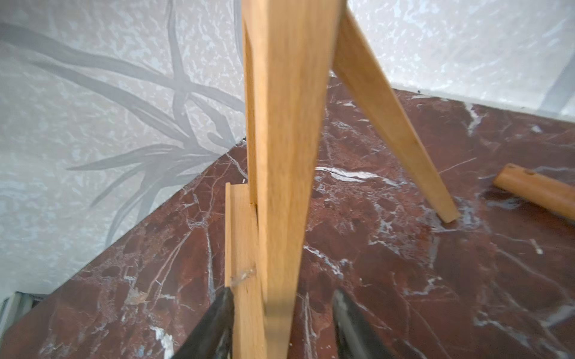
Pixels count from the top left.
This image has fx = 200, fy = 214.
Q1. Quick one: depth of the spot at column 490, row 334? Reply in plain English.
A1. From the viewpoint of this photo, the spot at column 490, row 334 is 14.7 cm away.

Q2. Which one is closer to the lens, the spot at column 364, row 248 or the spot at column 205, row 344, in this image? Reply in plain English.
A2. Between the spot at column 364, row 248 and the spot at column 205, row 344, the one closer to the camera is the spot at column 205, row 344.

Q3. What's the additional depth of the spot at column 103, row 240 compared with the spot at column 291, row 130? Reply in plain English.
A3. The additional distance from the camera to the spot at column 103, row 240, beyond the spot at column 291, row 130, is 35.5 cm.

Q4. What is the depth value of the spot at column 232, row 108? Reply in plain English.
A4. The spot at column 232, row 108 has a depth from the camera of 43.9 cm.

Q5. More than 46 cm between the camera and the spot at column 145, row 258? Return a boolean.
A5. False

